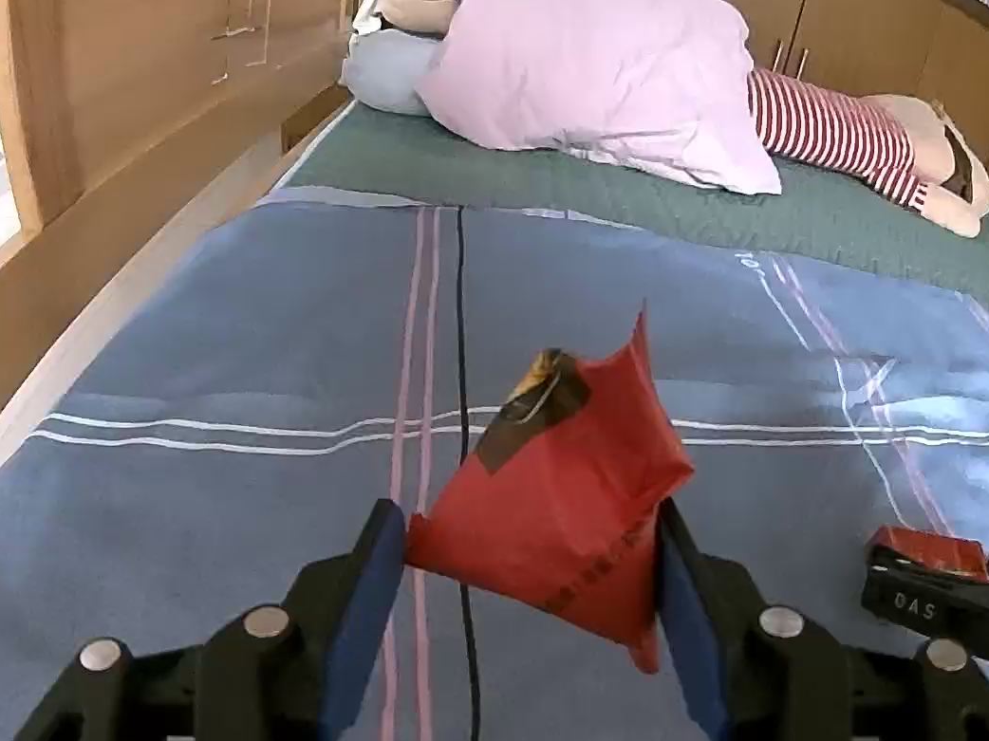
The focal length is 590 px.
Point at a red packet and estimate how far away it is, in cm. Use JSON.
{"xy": [547, 516], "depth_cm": 10.2}
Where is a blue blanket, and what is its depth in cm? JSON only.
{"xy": [284, 387], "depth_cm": 32.1}
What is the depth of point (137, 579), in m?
0.213
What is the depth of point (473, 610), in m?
0.239
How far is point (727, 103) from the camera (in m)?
0.726
